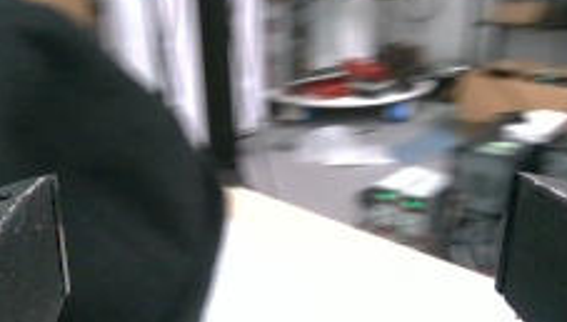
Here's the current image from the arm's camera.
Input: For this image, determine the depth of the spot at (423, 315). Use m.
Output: I'd estimate 0.420m.
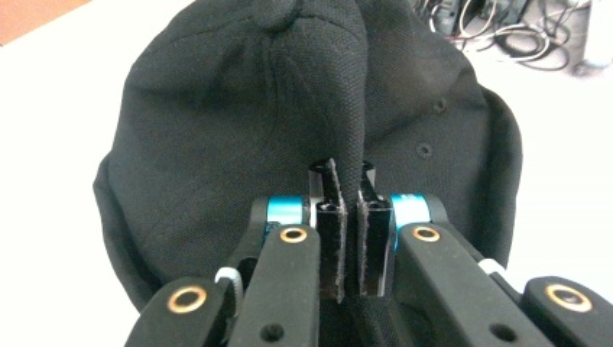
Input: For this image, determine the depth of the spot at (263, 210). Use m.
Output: I'd estimate 0.087m.
